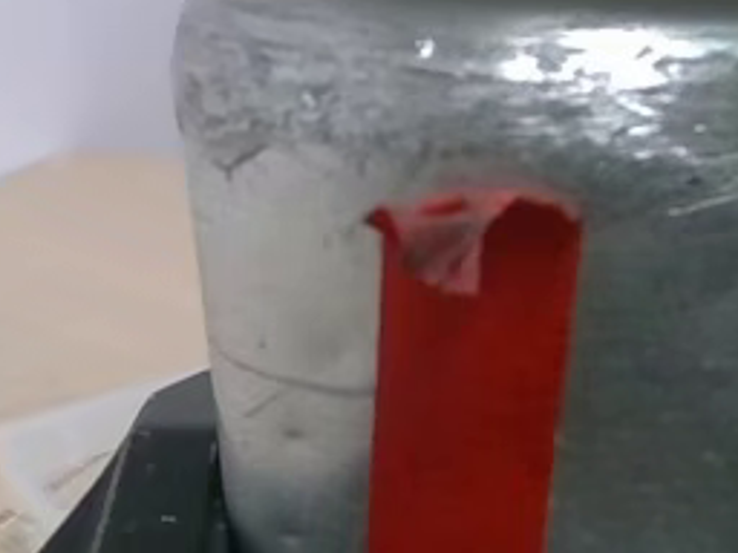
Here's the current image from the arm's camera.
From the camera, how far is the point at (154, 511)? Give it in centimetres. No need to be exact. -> I'd estimate 7 centimetres.
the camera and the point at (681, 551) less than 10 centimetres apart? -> Yes.
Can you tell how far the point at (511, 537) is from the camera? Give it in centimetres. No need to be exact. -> Depth: 6 centimetres.
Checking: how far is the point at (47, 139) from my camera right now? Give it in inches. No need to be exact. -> 32 inches or so.
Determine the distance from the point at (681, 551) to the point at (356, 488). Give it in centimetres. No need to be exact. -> About 2 centimetres, straight-line.
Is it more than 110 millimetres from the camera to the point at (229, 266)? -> No.
